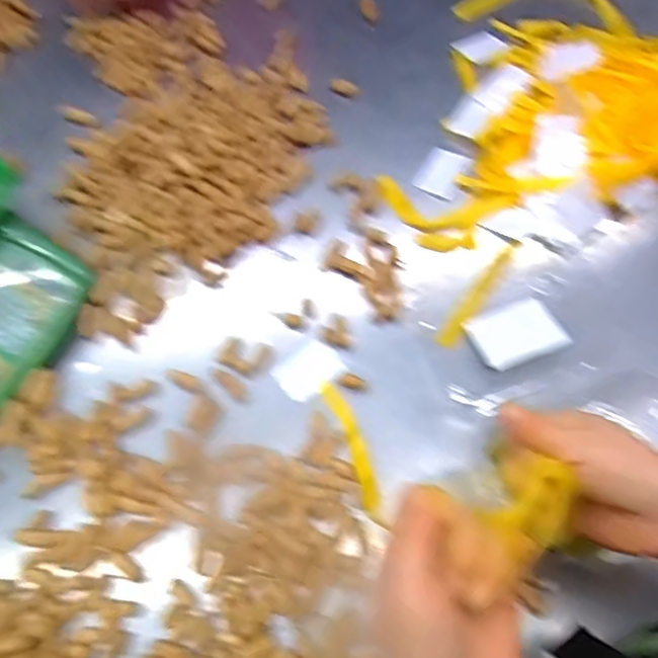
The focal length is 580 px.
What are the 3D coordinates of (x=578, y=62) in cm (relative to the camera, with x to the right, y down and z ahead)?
(27.9, -29.8, 64.3)

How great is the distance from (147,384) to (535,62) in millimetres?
563

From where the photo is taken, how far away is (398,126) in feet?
2.214

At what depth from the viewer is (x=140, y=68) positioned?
2.343 feet

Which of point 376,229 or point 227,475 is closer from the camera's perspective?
point 227,475

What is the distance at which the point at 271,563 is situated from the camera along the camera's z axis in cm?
50.0

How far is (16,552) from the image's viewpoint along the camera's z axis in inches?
20.76

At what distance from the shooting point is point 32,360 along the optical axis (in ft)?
1.858

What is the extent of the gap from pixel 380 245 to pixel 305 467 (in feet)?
0.811

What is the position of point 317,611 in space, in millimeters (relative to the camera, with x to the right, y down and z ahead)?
(-10, 242, 491)

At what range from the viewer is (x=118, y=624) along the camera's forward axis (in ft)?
1.633

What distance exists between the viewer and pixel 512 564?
0.303m

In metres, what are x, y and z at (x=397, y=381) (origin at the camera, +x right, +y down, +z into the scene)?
(0.068, 0.052, 0.575)

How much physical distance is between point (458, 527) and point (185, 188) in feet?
1.581

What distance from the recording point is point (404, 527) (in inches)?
11.68

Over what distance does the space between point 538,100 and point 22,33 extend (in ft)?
2.127

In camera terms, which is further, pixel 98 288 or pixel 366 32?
pixel 366 32

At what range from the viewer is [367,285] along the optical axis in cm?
60.3

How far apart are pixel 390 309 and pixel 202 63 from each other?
15.52 inches

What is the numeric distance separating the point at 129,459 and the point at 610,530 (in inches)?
16.14

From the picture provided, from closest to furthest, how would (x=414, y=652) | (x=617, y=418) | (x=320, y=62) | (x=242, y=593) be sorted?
(x=414, y=652) < (x=242, y=593) < (x=617, y=418) < (x=320, y=62)

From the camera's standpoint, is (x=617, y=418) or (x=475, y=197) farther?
(x=475, y=197)

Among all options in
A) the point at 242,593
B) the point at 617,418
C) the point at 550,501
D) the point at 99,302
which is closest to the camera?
the point at 550,501
